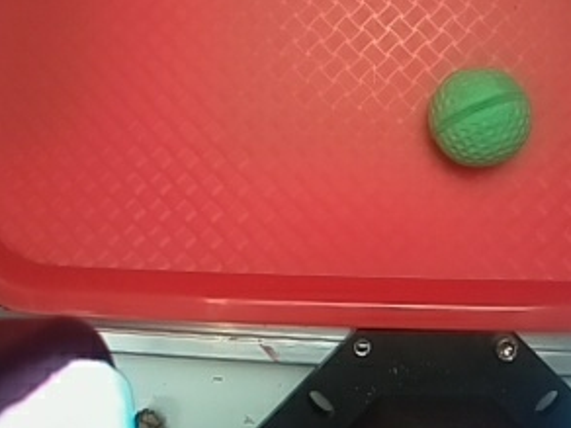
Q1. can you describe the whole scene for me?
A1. a red tray with a woven-look texture fills most of the view, and a bumpy green ball with a groove across it sits toward the upper right. below the tray there's a pale surface with a black piece held by shiny screws. a dark, rounded object with a bright white patch pokes in at the bottom left.

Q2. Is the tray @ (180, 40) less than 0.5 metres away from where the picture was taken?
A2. Yes.

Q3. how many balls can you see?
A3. just one

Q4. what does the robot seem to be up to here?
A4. it looks like it's getting ready to pick up or has just put down a green ball on a red tray.

